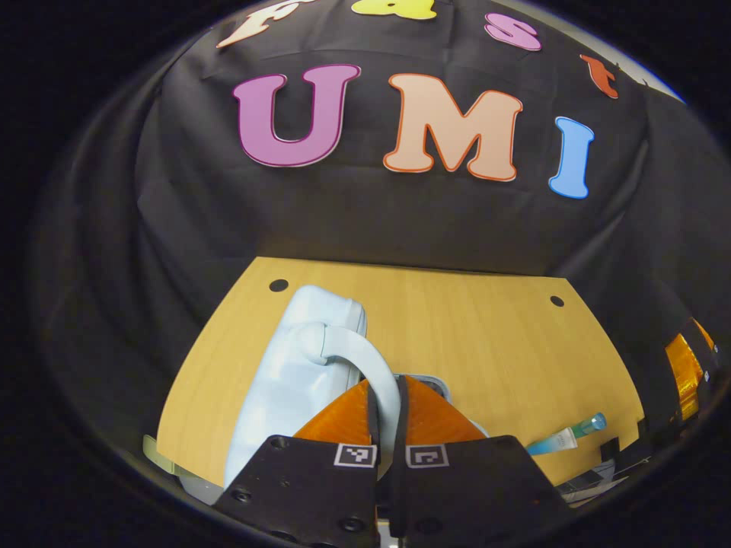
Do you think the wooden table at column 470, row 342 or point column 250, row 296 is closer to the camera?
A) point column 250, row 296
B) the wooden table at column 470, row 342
B
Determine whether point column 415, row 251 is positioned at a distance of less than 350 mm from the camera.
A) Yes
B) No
B
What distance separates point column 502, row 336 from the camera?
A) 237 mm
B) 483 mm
B
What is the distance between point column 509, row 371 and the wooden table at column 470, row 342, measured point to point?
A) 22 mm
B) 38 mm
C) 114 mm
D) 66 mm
C
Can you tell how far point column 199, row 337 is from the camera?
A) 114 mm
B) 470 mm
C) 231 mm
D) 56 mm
B
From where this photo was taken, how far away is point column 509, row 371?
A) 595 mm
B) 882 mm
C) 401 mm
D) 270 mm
C
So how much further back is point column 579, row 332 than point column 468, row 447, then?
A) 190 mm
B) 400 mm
B
